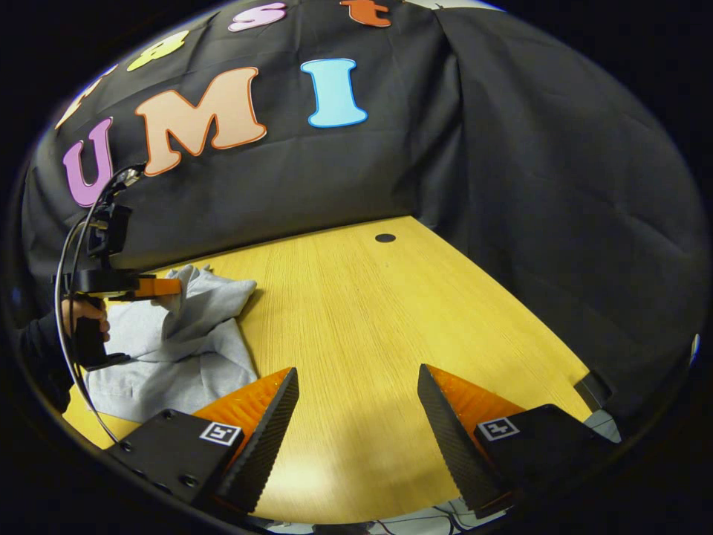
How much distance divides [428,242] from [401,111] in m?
0.490

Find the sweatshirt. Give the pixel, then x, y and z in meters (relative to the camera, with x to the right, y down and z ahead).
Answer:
(194, 348), at (-0.277, 0.154, 0.317)

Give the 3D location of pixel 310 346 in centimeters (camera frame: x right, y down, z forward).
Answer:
(-7.2, 14.0, 35.3)

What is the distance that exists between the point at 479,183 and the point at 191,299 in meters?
0.957

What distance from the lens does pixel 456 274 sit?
47.4cm

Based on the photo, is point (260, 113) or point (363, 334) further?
point (260, 113)

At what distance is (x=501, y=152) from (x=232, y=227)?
920 mm

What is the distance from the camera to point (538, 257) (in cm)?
62.3

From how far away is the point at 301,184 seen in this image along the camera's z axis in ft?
2.161

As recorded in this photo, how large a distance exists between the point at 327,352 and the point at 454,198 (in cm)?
75.9

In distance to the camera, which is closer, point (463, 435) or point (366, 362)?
point (463, 435)

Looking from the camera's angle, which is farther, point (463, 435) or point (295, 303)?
point (295, 303)

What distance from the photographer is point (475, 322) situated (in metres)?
0.346

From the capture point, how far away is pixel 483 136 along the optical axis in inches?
25.20

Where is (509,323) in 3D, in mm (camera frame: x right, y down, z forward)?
(250, 102, 325)

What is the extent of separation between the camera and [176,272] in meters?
0.583

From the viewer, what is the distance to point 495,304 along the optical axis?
0.374 metres

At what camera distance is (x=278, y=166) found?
24.08 inches
